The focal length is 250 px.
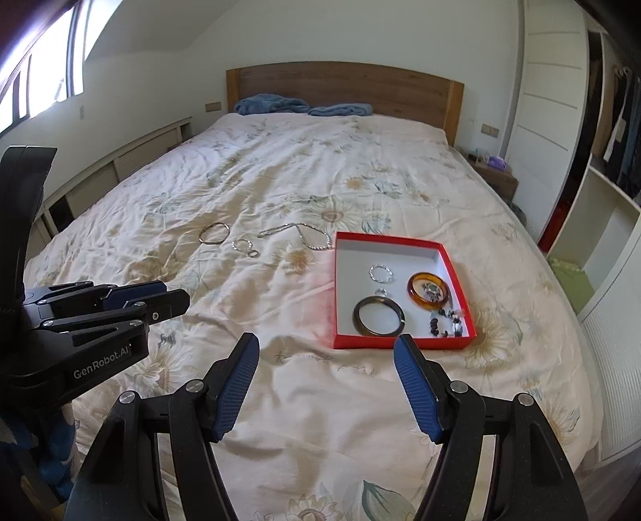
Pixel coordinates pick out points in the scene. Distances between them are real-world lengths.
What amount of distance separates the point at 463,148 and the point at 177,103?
2521 mm

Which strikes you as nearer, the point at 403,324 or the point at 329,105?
the point at 403,324

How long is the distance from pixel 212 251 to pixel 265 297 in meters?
0.17

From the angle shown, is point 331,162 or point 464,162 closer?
point 331,162

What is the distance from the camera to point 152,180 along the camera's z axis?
773 millimetres

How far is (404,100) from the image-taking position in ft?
4.78

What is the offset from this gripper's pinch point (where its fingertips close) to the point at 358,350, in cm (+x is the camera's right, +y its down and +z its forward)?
(4.0, 6.3, 17.9)

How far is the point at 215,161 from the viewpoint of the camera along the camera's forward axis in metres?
0.85

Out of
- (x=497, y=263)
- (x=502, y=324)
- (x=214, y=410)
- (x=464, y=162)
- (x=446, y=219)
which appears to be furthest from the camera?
(x=464, y=162)

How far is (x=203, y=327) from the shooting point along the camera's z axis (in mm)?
318

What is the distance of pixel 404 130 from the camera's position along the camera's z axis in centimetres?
126.8

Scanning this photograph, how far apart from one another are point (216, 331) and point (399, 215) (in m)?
0.46

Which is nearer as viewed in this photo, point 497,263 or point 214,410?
point 214,410

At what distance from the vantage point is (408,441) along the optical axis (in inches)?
8.24

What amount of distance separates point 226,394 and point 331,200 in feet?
1.87

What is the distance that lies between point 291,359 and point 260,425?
0.322ft

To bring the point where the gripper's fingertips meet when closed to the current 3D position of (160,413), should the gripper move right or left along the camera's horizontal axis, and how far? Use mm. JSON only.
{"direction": "left", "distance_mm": 60}

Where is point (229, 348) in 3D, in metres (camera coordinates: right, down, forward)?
(-0.131, 0.101, 0.304)

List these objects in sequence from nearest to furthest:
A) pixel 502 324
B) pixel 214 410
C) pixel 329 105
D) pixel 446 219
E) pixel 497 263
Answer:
pixel 214 410, pixel 502 324, pixel 497 263, pixel 446 219, pixel 329 105

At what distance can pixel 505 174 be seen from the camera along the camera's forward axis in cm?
138.9

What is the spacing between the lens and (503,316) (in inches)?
13.59

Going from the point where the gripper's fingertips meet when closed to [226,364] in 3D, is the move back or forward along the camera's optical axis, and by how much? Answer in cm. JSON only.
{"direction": "back", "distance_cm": 3.8}

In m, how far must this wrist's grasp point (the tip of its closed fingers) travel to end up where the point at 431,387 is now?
0.06

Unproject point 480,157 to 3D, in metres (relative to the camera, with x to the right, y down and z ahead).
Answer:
(1.246, -0.933, 1.554)

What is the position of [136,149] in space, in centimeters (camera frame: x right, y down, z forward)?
(-143.4, -93.4, 127.1)

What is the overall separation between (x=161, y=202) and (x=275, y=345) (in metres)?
0.61

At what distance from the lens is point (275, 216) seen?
1.792 feet
